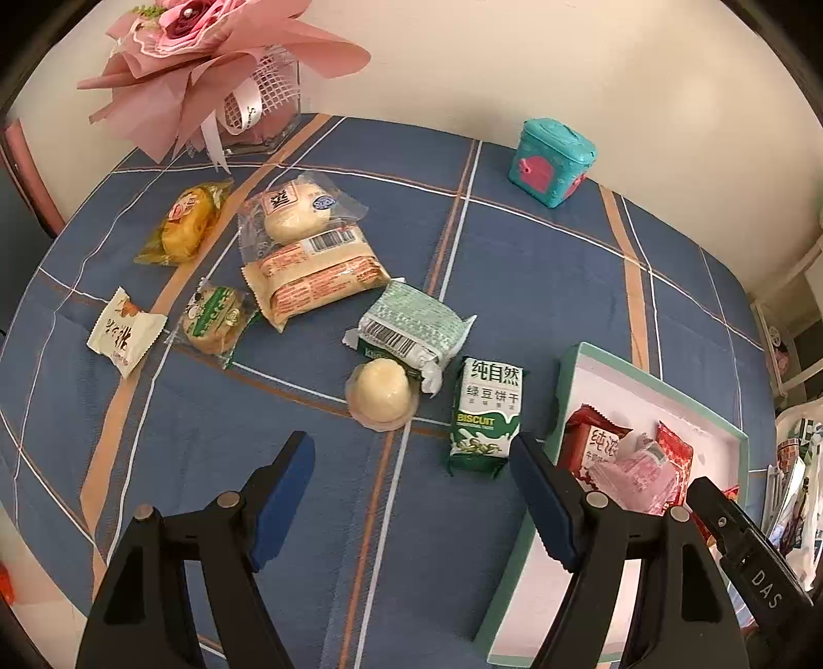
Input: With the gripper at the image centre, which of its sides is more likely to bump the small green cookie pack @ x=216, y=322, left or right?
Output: left
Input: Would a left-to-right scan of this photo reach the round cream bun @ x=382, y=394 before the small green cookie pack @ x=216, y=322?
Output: no
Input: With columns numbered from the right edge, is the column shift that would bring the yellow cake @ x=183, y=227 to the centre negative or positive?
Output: negative
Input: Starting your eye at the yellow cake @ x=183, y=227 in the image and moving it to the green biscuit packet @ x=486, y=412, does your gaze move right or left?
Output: right
